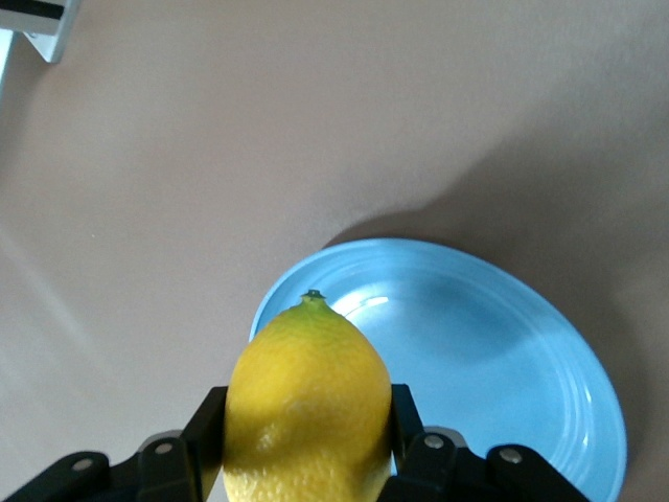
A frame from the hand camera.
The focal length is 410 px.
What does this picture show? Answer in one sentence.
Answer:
A lemon sits between the black fingers of a gripper, with a round plate behind it on a plain surface.
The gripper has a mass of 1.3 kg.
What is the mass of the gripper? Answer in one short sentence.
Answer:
The gripper's mass is 1.3 kg.
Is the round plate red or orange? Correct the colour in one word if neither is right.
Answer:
Blue
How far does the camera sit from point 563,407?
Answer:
About 0.191 m.
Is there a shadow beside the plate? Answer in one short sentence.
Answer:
Yes, there is a shadow beside the plate.
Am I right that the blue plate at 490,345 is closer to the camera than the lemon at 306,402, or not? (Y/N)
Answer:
N.
